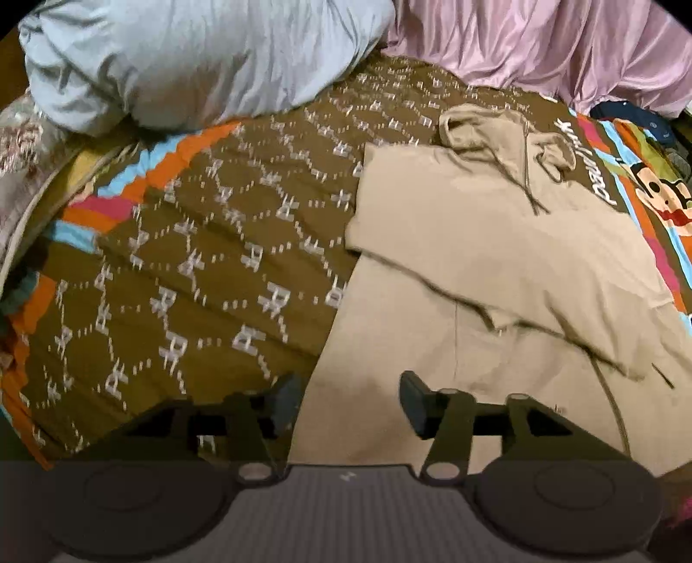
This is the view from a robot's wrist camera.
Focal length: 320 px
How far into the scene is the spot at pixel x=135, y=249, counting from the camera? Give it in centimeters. 33.7 cm
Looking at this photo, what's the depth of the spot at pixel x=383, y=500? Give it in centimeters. 5.1 cm
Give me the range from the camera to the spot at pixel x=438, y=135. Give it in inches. 22.1 in
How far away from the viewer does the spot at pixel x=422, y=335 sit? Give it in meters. 0.287 m
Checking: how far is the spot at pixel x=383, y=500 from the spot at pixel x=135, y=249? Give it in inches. 16.1 in
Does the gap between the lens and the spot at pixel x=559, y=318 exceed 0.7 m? no
